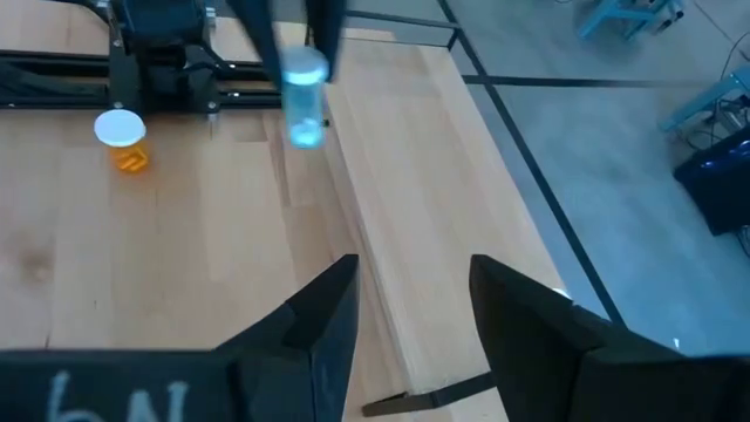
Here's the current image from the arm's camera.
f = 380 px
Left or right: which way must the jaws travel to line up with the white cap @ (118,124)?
left
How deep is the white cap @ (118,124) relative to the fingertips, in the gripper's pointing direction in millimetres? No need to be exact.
311
